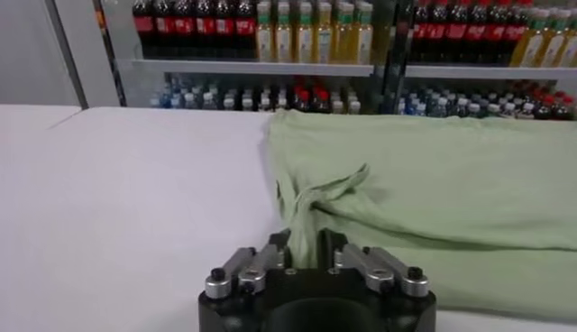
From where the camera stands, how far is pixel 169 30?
107.5 cm

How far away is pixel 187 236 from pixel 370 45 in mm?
1084

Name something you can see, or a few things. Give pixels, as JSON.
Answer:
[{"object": "shirt", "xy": [433, 190]}]

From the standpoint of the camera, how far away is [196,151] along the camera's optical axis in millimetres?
341

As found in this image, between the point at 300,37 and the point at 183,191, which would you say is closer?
the point at 183,191

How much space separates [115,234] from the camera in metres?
0.239

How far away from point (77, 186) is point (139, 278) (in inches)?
5.82

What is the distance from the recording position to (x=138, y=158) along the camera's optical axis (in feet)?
1.079

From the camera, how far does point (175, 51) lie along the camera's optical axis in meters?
1.119

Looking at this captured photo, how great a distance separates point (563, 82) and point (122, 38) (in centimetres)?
171.3

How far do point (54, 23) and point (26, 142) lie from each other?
173.7cm

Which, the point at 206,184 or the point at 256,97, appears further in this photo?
the point at 256,97

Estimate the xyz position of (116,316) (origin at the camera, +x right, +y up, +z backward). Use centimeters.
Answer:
(-10.7, -9.1, -18.4)

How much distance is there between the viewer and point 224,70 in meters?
1.131

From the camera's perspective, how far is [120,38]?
1.050m

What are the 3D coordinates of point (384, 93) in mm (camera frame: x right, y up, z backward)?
(356, 288, -1103)

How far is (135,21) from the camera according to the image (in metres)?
1.063

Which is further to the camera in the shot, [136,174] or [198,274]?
[136,174]
